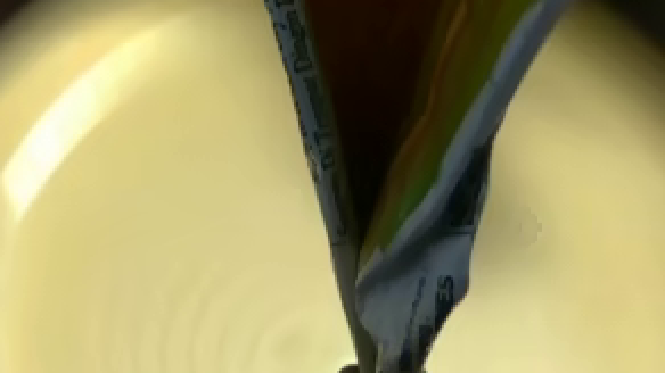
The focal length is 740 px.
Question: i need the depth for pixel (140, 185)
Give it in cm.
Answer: 15.6cm

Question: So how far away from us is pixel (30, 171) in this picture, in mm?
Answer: 155mm

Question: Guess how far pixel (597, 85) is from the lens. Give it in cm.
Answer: 14.5cm

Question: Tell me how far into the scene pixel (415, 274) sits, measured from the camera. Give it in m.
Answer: 0.089m

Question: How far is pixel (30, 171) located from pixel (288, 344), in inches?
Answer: 2.5in

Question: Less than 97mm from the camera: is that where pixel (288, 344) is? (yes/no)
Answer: no

